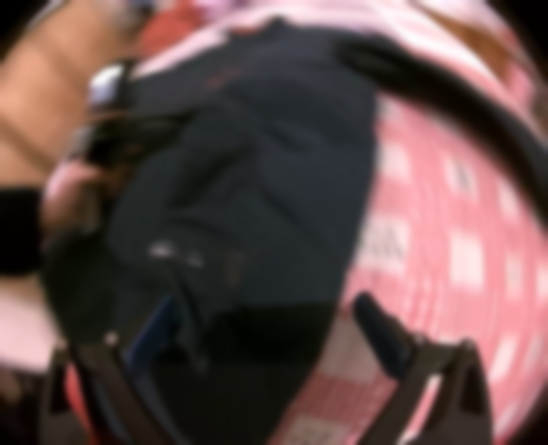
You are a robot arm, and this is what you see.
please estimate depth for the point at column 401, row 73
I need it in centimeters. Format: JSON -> {"value_cm": 14.3}
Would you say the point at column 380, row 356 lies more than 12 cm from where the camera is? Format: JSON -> {"value": false}
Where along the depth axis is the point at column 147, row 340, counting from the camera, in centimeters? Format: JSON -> {"value_cm": 7.3}
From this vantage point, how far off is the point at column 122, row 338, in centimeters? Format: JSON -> {"value_cm": 6.4}
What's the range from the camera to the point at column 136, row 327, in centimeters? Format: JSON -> {"value_cm": 7.3}
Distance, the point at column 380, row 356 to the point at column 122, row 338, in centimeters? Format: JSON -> {"value_cm": 11.4}
